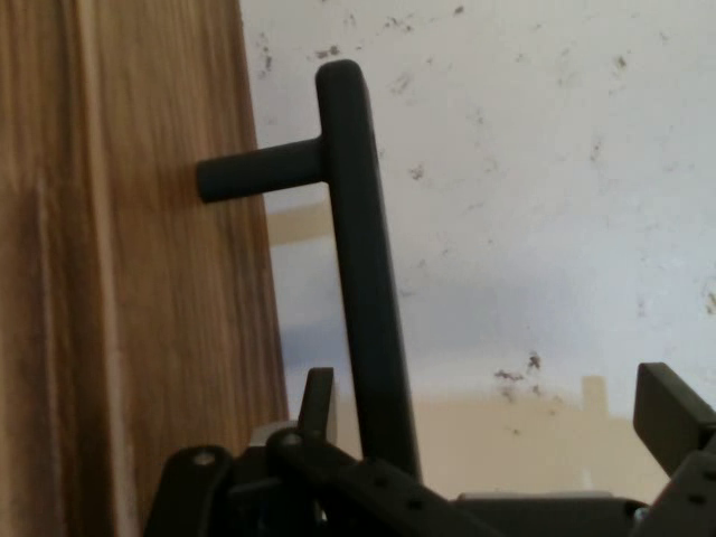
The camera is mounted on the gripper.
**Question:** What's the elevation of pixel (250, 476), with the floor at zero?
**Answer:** Relative to the floor, the height of pixel (250, 476) is 0.134 m.

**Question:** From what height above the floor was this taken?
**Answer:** The lens's height over the floor is 0.256 m.

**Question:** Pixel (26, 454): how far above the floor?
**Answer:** Relative to the floor, the height of pixel (26, 454) is 0.136 m.

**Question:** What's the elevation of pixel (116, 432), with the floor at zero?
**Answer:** Relative to the floor, the height of pixel (116, 432) is 0.122 m.

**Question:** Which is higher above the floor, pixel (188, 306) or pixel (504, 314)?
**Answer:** Of pixel (188, 306) and pixel (504, 314), pixel (188, 306) is higher.

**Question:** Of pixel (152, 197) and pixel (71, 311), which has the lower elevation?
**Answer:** The one that's lower is pixel (152, 197).

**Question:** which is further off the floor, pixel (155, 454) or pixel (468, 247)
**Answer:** The one that's higher is pixel (155, 454).

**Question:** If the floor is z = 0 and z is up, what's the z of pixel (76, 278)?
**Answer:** Pixel (76, 278) is 0.128 m above the floor.

